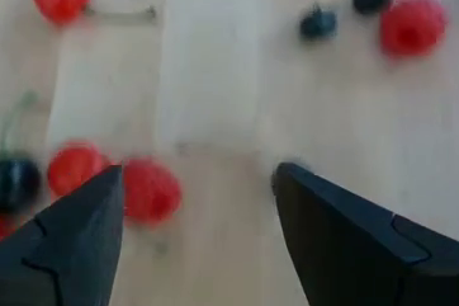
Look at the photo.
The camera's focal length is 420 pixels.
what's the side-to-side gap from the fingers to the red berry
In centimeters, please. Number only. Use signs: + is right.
-1.8
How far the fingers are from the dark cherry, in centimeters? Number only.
8.3
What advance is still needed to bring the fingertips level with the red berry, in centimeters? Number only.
3.2
